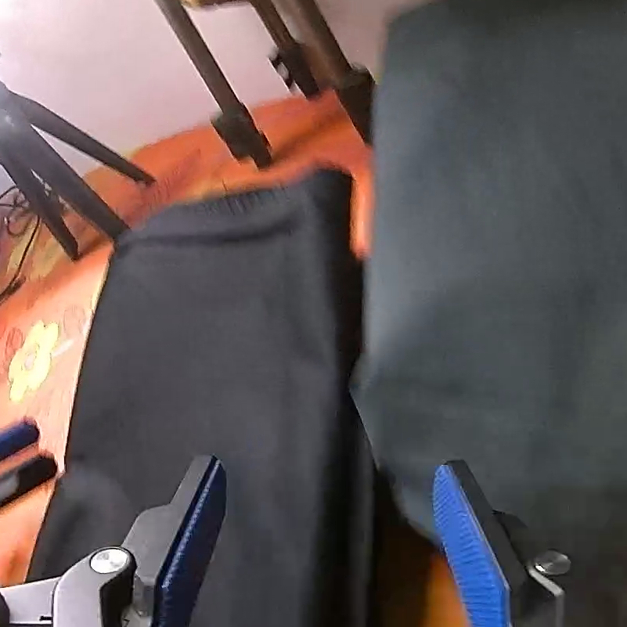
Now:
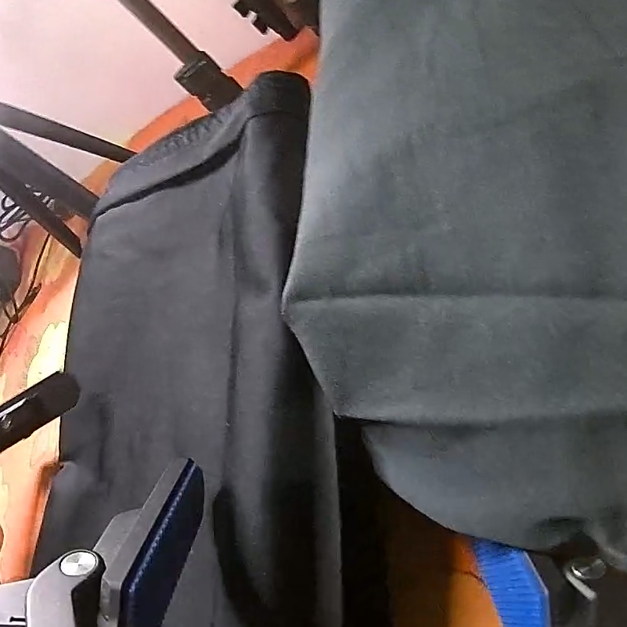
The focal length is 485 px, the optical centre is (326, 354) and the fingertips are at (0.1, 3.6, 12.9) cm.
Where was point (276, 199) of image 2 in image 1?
[331, 287]
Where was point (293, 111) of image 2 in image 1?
[342, 208]
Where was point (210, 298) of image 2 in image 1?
[255, 352]
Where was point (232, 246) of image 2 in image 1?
[283, 315]
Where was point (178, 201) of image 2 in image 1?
[223, 259]
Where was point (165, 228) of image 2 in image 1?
[207, 280]
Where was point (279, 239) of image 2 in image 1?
[333, 322]
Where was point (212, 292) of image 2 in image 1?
[257, 347]
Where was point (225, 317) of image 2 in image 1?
[272, 373]
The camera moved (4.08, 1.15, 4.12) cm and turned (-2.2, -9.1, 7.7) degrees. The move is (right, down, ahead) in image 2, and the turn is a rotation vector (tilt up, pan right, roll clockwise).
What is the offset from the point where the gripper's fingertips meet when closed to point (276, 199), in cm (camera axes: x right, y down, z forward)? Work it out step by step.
In image 1: (331, 287)
Lens distortion: small
Corrected for the turn = (331, 287) rotated by (2.2, 9.1, -7.7) degrees = (398, 262)
Parallax in x = 398 - 276 = 122 px
Pixels from centre = 398 - 326 = 72 px
Depth = (focal length · move right - pixels from centre · move ahead) / parallax = (485 · 4.08 - 72 · 4.12) / 122 = (1978.8 - 296.64) / 122 = 1682.16 / 122 = 13.8 cm
Right of the camera ≈ -1.5 cm
Down from the camera ≈ -4.6 cm
Offset = (right, down, depth) - fingertips = (-1.5, -4.6, 13.8) - (0.1, 3.6, 12.9) = (-1.6, -8.2, 0.9) cm
Between the fingers? no
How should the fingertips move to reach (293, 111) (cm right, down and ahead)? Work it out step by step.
In image 1: (342, 208)
Lens distortion: large, but it mostly cancels out here
Corrected for the turn = (342, 208) rotated by (2.2, 9.1, -7.7) degrees = (399, 179)
Parallax in x = 399 - 293 = 106 px
Pixels from centre = 399 - 326 = 73 px
Depth = (focal length · move right - pixels from centre · move ahead) / parallax = (485 · 4.08 - 73 · 4.12) / 106 = (1978.8 - 300.76) / 106 = 1678.04 / 106 = 15.8 cm
Right of the camera ≈ -1.2 cm
Down from the camera ≈ -8.7 cm
Offset = (right, down, depth) - fingertips = (-1.2, -8.7, 15.8) - (0.1, 3.6, 12.9) = (-1.3, -12.3, 2.9) cm
Between the fingers? no
